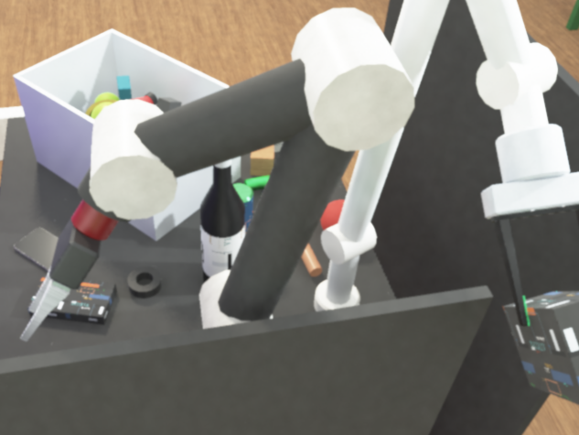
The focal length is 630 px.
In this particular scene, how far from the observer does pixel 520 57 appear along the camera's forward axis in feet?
2.37

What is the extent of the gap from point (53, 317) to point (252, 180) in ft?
1.64

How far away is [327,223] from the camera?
4.088ft

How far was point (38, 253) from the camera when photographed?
119.3 centimetres

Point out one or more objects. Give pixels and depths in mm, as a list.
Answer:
- bottle [220,222]: 1034 mm
- block [123,87]: 1322 mm
- box [573,345]: 642 mm

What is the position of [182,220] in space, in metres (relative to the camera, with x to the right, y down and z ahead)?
(-0.221, 0.006, 1.291)

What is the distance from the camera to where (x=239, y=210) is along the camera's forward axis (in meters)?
1.04

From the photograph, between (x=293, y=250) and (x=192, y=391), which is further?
(x=192, y=391)

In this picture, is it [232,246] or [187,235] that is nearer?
[232,246]

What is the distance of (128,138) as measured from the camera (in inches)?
29.18

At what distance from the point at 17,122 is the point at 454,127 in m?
1.01

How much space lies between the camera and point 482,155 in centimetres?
122.7

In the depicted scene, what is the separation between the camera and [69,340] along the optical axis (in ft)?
3.50

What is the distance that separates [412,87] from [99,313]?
709 millimetres

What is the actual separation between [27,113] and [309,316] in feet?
2.69

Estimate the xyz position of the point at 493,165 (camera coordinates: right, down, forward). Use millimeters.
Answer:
(379, -97, 1194)

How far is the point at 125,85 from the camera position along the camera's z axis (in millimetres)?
1326
